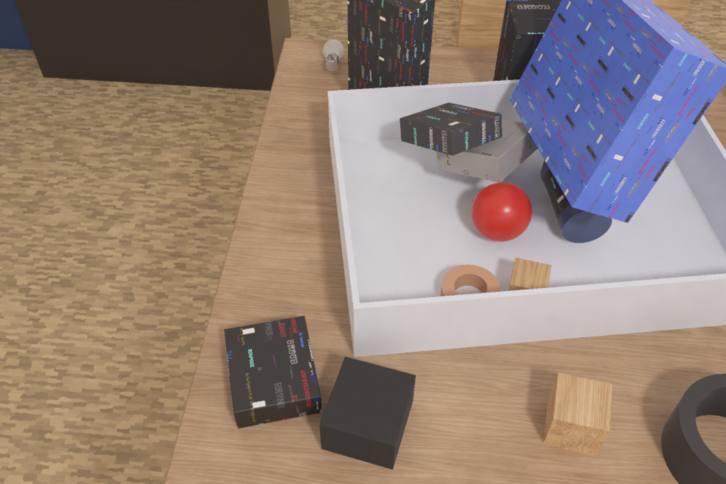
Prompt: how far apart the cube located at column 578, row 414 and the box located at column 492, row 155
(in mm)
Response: 274

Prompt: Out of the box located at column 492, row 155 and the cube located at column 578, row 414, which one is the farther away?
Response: box

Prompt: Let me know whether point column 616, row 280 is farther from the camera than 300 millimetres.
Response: Yep

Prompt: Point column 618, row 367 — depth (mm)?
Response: 693

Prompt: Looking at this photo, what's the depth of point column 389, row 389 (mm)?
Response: 625

